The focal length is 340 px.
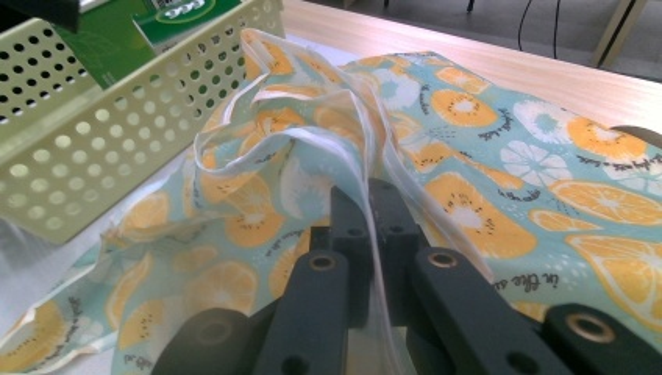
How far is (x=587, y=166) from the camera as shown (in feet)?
0.66

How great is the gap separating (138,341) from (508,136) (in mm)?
246

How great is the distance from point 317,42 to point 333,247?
1.226 ft

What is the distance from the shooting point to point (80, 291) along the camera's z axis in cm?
19.3

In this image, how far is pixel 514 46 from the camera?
1329 millimetres

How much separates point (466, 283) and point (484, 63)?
335 mm

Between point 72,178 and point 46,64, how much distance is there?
0.20 m

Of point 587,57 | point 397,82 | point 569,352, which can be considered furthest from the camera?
point 587,57

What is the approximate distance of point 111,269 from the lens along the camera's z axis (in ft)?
0.63

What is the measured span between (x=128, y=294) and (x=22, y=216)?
0.11 meters

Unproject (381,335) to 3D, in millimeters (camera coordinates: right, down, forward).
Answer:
(12, 35, 81)

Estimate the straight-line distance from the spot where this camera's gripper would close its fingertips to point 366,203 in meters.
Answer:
0.02

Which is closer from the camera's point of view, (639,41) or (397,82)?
(397,82)

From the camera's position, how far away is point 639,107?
27.3 cm

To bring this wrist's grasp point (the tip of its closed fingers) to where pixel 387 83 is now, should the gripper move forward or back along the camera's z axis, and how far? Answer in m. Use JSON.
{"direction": "forward", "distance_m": 0.148}

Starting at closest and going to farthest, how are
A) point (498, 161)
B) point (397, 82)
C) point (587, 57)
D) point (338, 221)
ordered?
1. point (338, 221)
2. point (498, 161)
3. point (397, 82)
4. point (587, 57)

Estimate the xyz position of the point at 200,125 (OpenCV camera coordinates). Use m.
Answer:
(-0.115, -0.056, 0.301)

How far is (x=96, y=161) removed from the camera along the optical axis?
9.68 inches

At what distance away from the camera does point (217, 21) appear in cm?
26.8

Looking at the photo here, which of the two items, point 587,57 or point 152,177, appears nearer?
point 152,177

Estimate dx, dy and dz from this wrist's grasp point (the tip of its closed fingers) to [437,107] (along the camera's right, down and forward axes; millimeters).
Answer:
(68, -66, 127)

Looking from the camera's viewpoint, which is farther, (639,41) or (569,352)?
(639,41)

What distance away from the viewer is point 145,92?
250mm

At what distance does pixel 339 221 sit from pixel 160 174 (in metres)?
0.25

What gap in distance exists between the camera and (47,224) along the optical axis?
0.24m

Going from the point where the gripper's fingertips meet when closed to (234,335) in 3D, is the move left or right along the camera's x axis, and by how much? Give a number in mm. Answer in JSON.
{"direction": "left", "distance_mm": 25}

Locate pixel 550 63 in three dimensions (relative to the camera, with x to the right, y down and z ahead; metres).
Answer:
(0.211, -0.119, 0.321)
